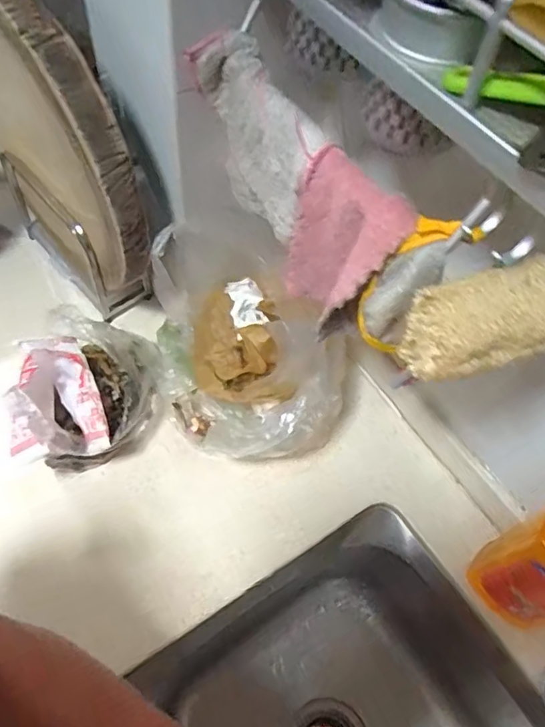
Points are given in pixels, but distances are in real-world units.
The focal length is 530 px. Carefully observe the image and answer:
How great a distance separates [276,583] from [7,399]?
371 mm

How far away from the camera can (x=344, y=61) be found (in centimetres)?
42.3

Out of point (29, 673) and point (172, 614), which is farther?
point (172, 614)

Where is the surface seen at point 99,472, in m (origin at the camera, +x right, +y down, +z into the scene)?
(-0.219, 0.138, 0.674)

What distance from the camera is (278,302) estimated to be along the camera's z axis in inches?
28.63

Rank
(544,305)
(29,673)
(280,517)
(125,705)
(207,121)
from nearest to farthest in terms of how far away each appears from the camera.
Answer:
(544,305) → (29,673) → (125,705) → (207,121) → (280,517)

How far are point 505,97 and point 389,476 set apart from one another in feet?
1.623

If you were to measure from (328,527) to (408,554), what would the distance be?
0.377 ft

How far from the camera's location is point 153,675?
579mm

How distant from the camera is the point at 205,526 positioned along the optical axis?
2.099 feet

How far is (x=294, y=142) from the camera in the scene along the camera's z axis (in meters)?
0.403

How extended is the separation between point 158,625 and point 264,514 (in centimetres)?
16.8

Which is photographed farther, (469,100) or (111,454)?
(111,454)

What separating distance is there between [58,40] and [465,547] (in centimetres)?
69.8

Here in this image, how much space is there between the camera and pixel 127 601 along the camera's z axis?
59.4 centimetres

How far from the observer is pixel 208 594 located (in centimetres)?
60.2

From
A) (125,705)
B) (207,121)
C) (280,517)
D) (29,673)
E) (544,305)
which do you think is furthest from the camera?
(280,517)

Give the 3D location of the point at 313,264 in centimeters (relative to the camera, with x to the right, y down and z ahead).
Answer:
(3.6, -8.7, 47.2)

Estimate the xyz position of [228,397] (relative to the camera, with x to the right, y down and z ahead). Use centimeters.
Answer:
(-5.5, 4.3, 67.3)

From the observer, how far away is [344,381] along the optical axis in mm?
725

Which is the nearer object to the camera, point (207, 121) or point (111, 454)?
point (207, 121)

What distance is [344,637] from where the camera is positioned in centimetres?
80.9

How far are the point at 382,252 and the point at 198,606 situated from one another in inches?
17.56
